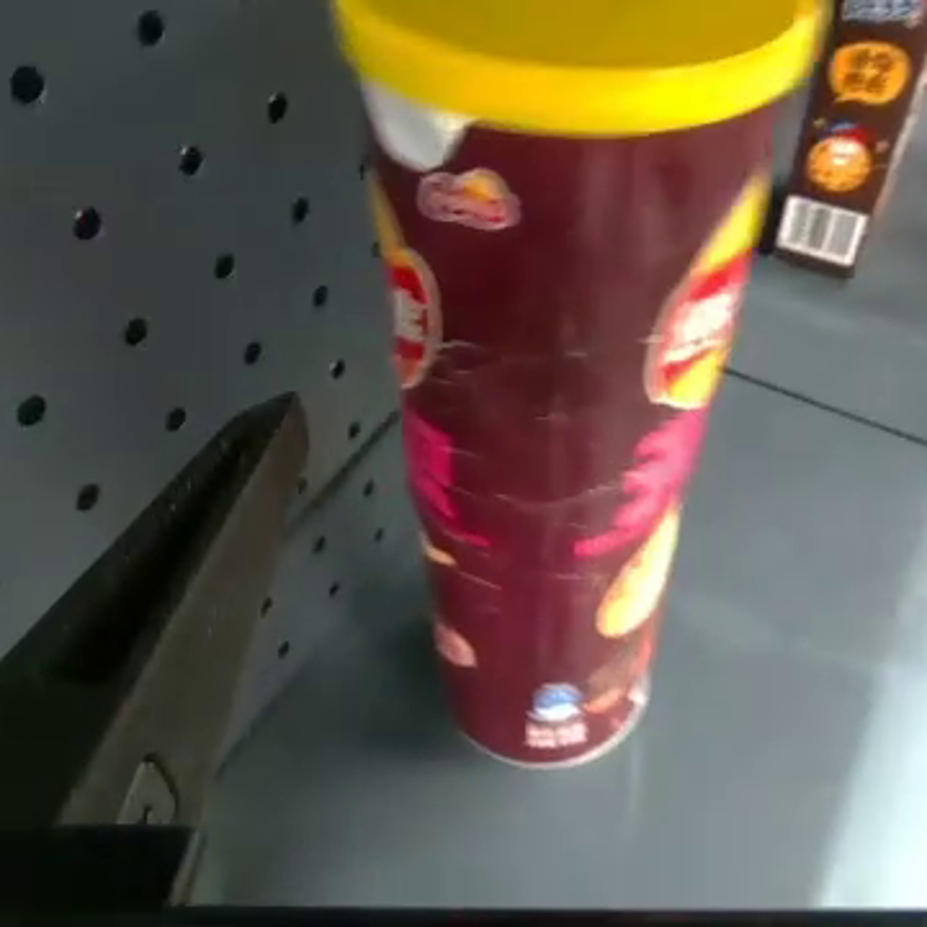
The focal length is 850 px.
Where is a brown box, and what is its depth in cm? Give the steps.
Location: (884, 63)
Endpoints: (806, 111), (904, 141)
Apparent size = sqrt((904 - 806)^2 + (141 - 111)^2) = 102 px
Real size ≈ 4.5 cm
Depth = focal length * real size / apparent size = 850 * 4.5 / 102 = 37.5 cm
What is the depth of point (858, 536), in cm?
29.5
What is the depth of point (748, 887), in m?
0.218
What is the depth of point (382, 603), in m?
0.270
